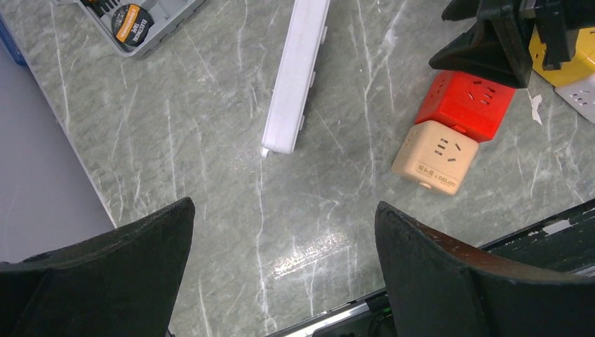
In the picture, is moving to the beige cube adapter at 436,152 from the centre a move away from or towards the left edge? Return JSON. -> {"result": "away from"}
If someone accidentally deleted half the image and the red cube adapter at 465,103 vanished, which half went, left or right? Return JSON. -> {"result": "right"}
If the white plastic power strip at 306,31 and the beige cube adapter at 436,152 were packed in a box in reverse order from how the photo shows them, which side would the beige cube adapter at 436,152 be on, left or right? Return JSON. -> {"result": "left"}
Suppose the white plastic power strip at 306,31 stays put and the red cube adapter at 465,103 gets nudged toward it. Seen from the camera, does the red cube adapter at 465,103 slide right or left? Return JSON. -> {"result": "left"}
